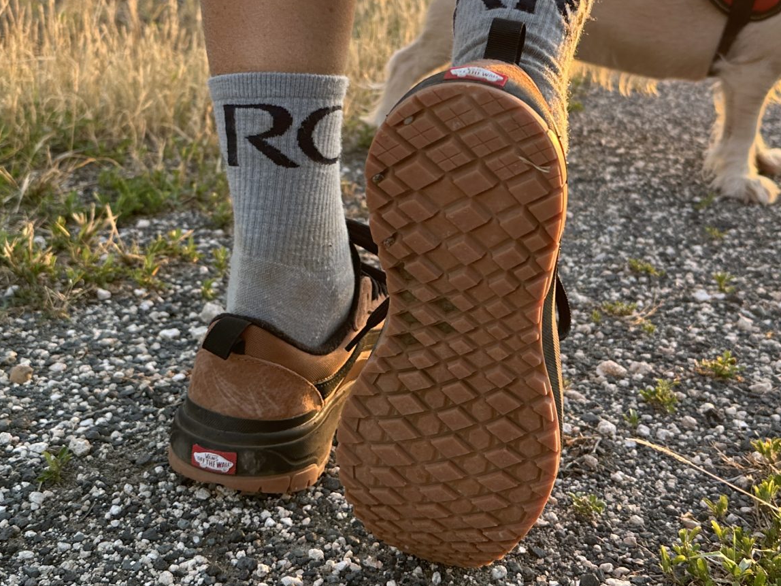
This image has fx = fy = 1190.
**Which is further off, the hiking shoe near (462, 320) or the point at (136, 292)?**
point at (136, 292)

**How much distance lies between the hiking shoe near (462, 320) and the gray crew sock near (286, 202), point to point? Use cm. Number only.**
13.5

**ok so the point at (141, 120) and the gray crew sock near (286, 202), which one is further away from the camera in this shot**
point at (141, 120)

